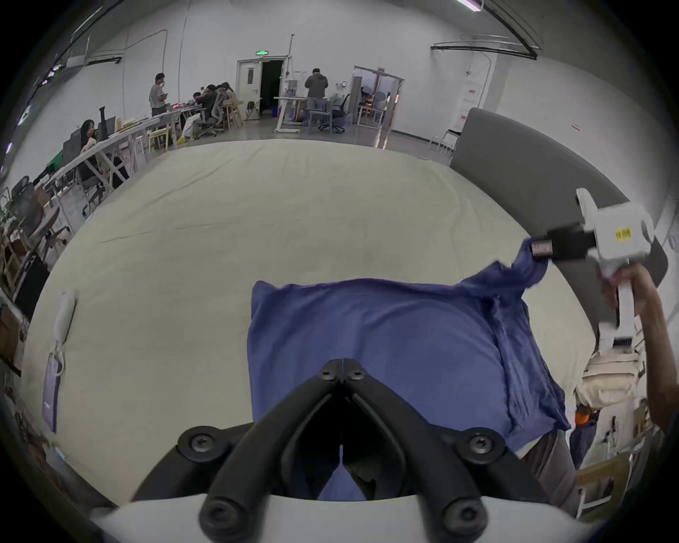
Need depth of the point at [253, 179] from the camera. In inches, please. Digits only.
21.5
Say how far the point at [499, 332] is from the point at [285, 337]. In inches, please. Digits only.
11.1
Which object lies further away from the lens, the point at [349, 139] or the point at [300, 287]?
point at [349, 139]
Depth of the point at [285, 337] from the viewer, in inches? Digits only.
9.5
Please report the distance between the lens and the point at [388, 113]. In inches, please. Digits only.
211.7
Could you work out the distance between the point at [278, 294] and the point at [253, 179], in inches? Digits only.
17.9
